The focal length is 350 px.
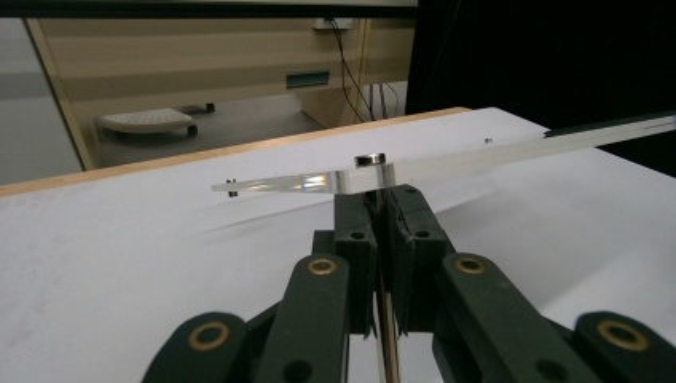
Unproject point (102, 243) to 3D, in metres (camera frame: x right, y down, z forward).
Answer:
(-0.192, 0.042, 0.281)

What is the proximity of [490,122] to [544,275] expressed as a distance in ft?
1.165

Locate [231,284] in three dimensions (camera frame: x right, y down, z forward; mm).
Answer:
(-78, 68, 255)

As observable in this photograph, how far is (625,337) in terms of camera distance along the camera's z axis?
0.054 metres

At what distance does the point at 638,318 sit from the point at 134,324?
1.165 ft

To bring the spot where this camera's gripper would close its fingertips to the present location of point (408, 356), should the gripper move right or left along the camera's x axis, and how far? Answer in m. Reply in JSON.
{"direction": "right", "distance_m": 0.035}

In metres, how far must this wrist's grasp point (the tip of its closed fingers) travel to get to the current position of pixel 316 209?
0.228

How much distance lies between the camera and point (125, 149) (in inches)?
63.19

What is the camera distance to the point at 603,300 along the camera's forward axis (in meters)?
0.266

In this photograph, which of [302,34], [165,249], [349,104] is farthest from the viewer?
[349,104]

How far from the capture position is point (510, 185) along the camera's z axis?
40.2cm

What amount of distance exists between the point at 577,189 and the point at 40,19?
4.388 feet

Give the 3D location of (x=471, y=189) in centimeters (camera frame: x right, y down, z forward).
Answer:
(15.0, -0.3, 39.1)

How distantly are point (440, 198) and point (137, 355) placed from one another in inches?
11.69

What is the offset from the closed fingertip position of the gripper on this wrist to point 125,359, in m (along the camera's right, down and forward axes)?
(-0.135, 0.091, 0.088)

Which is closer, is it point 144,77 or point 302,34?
point 144,77

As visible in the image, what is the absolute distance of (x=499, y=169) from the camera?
0.436 m

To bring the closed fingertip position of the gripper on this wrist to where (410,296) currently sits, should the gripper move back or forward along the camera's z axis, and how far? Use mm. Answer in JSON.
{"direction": "back", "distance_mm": 38}

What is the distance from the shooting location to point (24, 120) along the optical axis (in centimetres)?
104.5

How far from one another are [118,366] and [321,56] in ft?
4.662

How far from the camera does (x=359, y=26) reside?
1453 mm

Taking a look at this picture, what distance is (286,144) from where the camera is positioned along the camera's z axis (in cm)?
48.3

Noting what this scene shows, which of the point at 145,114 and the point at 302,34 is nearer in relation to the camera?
the point at 302,34

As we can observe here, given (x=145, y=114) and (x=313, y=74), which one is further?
(x=145, y=114)

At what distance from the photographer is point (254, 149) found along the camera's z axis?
469mm

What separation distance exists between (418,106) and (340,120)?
1.635ft

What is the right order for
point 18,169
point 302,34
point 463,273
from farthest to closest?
point 302,34 → point 18,169 → point 463,273
